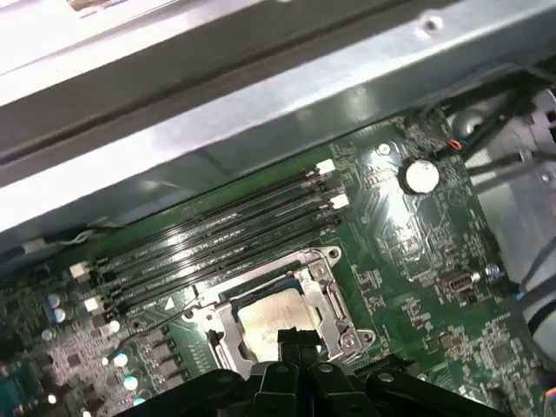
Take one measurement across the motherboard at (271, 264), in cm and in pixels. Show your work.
Physical size ≈ 28.4 cm
Edges: (40, 264), (501, 264)
Size in the image = 501 - 40 = 461 px
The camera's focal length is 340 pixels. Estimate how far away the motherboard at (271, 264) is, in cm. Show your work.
Depth = focal length · physical size / size in the image = 340 · 28.4 / 461 = 20.9 cm
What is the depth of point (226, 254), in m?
0.207
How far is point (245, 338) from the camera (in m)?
0.202
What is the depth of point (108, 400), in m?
0.208
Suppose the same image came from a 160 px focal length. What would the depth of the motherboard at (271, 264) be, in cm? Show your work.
Depth = focal length · physical size / size in the image = 160 · 28.4 / 461 = 9.9 cm
